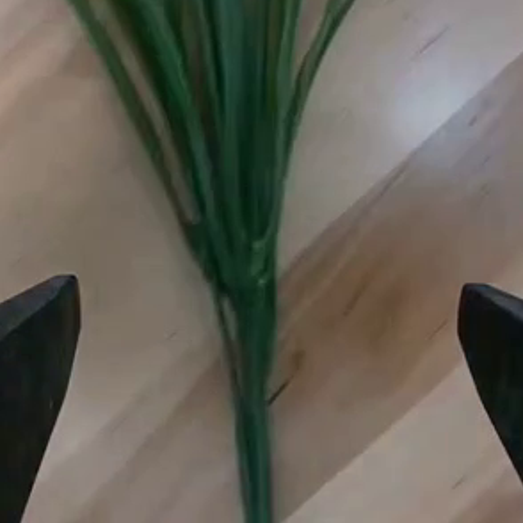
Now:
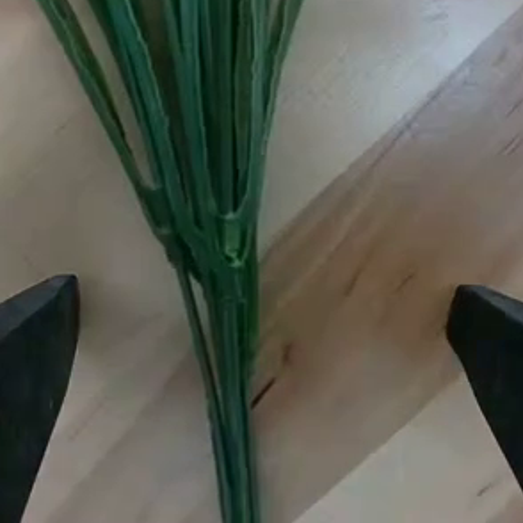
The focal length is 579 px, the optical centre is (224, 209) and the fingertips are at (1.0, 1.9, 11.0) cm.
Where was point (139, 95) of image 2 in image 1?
[186, 142]
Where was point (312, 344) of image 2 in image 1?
[318, 352]
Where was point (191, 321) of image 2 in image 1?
[220, 330]
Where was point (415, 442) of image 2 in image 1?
[405, 437]
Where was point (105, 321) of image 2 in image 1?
[146, 330]
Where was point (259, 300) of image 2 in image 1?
[276, 315]
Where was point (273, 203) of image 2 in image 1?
[289, 235]
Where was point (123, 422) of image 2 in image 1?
[158, 417]
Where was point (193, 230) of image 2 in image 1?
[226, 255]
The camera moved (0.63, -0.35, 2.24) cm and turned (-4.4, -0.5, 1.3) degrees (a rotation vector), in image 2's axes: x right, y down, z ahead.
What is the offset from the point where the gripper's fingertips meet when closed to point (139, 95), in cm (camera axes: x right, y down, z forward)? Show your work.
In image 1: (186, 142)
Lens distortion: small
With the camera's turn undone = (186, 142) rotated by (4.4, 0.5, -1.3) degrees = (189, 97)
Parallax in x = 189 − 139 = 50 px
Pixels from centre = 189 − 224 = -35 px
Depth = (focal length × move right − pixels from centre × move ahead) / parallax = (579 × 0.63 − (-35) × 2.24) / 50 = (364.77 − (-78.4)) / 50 = 443.17 / 50 = 8.9 cm
Right of the camera = (x − centre x) × depth / focal length = (139 − 224) × 8.9 / 579 = -1.3 cm
Down from the camera = (y − centre y) × depth / focal length = (95 − 209) × 8.9 / 579 = -1.8 cm
Offset = (right, down, depth) − fingertips = (-1.3, -1.8, 8.9) − (1.0, 1.9, 11.0) = (-2.3, -3.7, -2.1) cm
Between the fingers? no
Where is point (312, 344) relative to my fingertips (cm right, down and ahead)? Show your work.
In image 1: (318, 352)
Lens distortion: small
With the camera's turn undone = (318, 352) rotated by (4.4, 0.5, -1.3) degrees = (324, 304)
Parallax in y = 304 − 344 = -40 px
Pixels from centre = 304 − 209 = 95 px
Depth = (focal length × move down − pixels from centre × move ahead) / parallax = (579 × (-0.35) − 95 × 2.24) / (-40) = (-202.65 − 212.8) / (-40) = -415.45 / (-40) = 10.4 cm
Right of the camera = (x − centre x) × depth / focal length = (312 − 224) × 10.4 / 579 = 1.6 cm
Down from the camera = (y − centre y) × depth / focal length = (344 − 209) × 10.4 / 579 = 2.4 cm
Offset = (right, down, depth) − fingertips = (1.6, 2.4, 10.4) − (1.0, 1.9, 11.0) = (0.6, 0.5, -0.6) cm
Between the fingers? yes
